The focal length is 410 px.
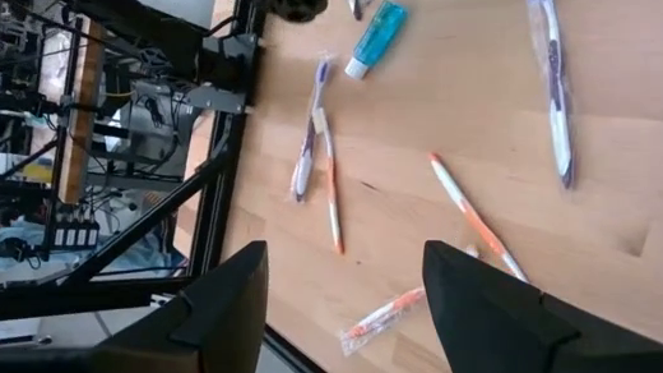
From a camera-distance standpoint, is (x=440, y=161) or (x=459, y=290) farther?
(x=440, y=161)

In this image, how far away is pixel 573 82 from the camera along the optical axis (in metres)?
0.332

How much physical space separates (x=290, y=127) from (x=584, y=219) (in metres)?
0.382

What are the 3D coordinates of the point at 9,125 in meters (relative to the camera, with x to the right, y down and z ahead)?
(-1.967, -0.370, 2.412)

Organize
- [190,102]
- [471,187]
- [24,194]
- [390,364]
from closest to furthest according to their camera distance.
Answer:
1. [471,187]
2. [390,364]
3. [190,102]
4. [24,194]

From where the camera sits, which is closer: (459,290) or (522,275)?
(459,290)

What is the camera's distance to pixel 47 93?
74.29 inches

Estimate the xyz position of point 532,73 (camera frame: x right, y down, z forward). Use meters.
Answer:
(0.168, -0.095, 0.355)

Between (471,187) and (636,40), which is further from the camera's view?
(471,187)

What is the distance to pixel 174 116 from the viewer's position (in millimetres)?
2305

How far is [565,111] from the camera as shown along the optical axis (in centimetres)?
33.2

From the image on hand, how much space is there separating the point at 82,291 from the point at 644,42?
0.672 metres

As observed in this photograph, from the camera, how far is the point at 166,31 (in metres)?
0.531

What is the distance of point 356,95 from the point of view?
49.9 centimetres

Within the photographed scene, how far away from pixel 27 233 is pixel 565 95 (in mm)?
2056

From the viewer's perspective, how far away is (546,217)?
0.338 m

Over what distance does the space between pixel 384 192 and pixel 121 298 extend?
0.426m

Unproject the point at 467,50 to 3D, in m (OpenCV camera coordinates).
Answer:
(0.129, -0.129, 0.400)

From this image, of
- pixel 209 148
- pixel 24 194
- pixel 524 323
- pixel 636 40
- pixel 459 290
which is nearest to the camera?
pixel 524 323

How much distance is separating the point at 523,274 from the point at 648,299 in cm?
8.1

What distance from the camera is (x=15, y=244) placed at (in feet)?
5.496

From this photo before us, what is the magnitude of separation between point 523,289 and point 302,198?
48.0 centimetres

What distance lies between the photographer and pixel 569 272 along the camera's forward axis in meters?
0.323
